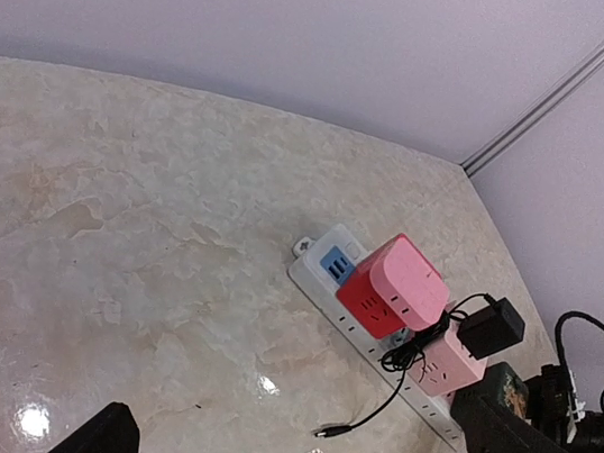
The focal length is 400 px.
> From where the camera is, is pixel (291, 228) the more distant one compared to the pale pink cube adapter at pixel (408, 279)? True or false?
True
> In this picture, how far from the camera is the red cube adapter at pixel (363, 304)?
In camera coordinates, the red cube adapter at pixel (363, 304) has a depth of 33.5 cm.
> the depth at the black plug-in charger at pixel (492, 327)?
The range from the camera to the black plug-in charger at pixel (492, 327) is 30.4 cm.
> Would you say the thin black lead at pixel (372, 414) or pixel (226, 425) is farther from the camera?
Of the thin black lead at pixel (372, 414) and pixel (226, 425), the one farther from the camera is the thin black lead at pixel (372, 414).
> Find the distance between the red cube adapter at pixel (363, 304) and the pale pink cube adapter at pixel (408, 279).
The distance separating the red cube adapter at pixel (363, 304) and the pale pink cube adapter at pixel (408, 279) is roughly 4.9 cm.
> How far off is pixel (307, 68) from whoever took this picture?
Along the camera's viewing axis, pixel (307, 68) is 49.6 cm out.
